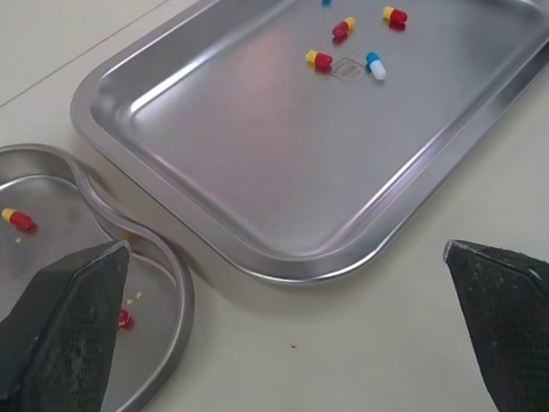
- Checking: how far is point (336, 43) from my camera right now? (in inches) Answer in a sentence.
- Point (336, 43) appears at a camera distance of 12.4 inches.
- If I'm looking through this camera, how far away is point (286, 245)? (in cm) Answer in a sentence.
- Point (286, 245) has a depth from the camera of 22.3 centimeters.
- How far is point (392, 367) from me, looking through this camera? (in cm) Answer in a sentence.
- The distance between the lens and point (392, 367) is 18.7 centimeters.
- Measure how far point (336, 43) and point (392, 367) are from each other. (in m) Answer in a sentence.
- The distance separating point (336, 43) and point (392, 367) is roughly 0.218 meters.
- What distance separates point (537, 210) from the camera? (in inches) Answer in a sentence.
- The distance from the camera to point (537, 210) is 8.9 inches.
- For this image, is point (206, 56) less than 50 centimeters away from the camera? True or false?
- True.
